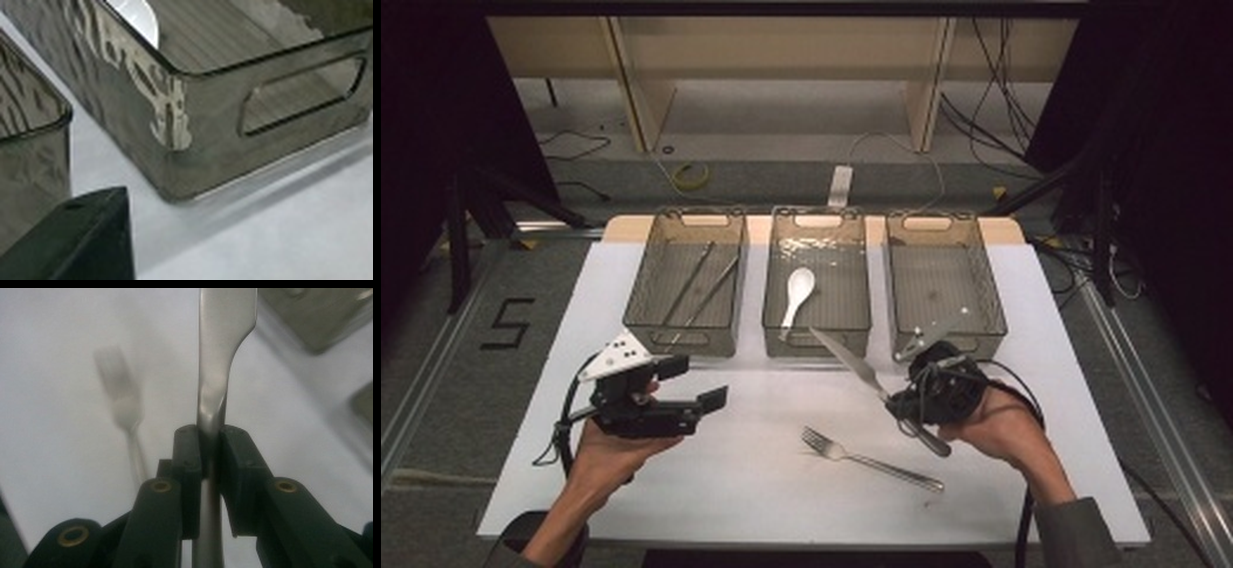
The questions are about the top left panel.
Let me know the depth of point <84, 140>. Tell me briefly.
30.6 cm, roughly.
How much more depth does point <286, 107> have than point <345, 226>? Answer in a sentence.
Depth difference is 6.3 cm.
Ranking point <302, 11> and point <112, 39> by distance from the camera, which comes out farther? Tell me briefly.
Farther: point <302, 11>
